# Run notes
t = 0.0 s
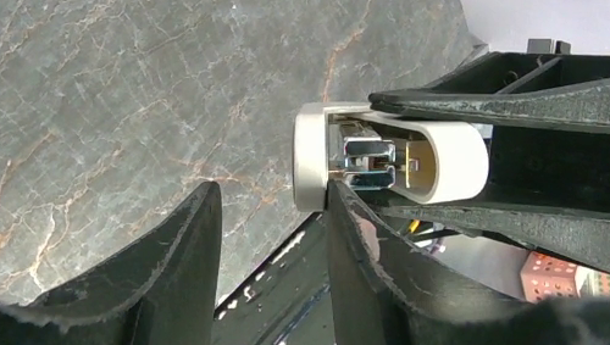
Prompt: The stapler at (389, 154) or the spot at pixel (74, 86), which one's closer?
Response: The stapler at (389, 154).

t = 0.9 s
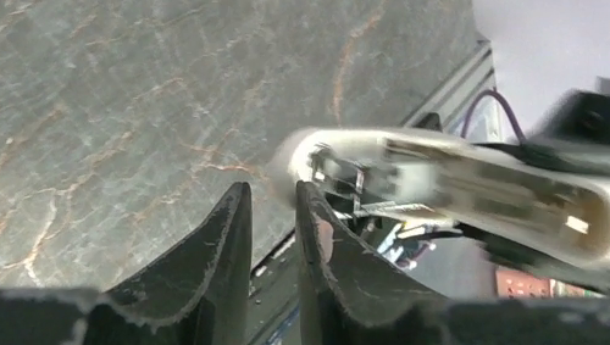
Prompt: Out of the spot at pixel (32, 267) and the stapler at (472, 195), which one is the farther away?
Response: The spot at pixel (32, 267).

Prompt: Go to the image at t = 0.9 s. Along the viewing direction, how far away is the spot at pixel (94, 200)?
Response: 29.0 centimetres.

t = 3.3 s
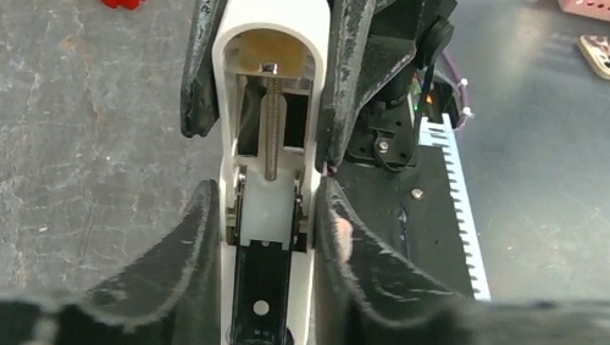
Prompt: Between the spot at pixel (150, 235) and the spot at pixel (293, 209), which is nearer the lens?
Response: The spot at pixel (293, 209).

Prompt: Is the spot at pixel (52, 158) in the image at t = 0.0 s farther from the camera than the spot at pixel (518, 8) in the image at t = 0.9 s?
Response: No.

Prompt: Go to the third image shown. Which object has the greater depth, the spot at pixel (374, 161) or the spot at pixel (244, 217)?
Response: The spot at pixel (374, 161).

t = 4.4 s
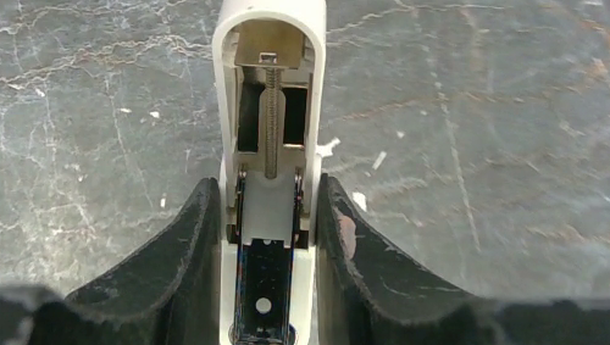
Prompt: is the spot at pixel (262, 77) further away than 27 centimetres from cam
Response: No.

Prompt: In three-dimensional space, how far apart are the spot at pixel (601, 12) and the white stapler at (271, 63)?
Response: 17.6 centimetres.

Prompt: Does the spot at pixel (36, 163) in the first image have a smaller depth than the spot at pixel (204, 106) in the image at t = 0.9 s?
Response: Yes.

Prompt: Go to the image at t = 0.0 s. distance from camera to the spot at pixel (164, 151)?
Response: 36.3 centimetres.

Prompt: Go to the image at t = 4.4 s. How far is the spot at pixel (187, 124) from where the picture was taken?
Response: 19.2 centimetres.

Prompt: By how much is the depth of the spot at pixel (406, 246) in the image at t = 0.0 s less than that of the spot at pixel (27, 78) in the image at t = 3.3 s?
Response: 37.4 centimetres.

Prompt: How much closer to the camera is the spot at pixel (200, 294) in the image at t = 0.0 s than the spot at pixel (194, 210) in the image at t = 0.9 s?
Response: 24.0 centimetres.

